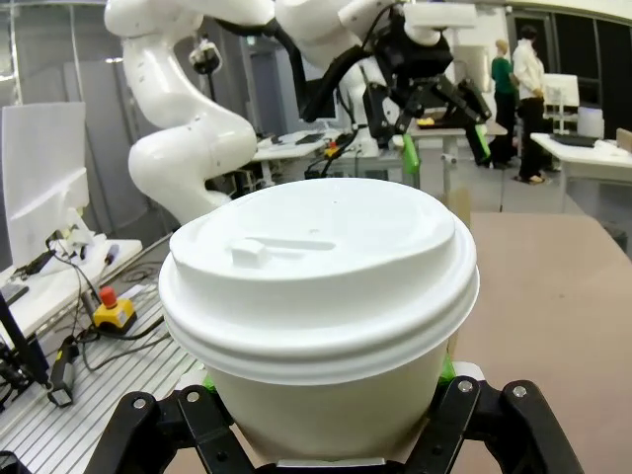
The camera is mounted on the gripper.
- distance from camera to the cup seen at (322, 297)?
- 0.07 m
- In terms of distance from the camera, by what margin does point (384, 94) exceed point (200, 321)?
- 0.29 m
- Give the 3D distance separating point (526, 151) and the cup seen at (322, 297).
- 4.33 m
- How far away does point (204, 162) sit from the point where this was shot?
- 0.60 m
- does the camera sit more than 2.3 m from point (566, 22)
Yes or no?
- yes
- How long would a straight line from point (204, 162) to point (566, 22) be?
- 6.58 m
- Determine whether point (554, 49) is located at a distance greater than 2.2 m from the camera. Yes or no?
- yes
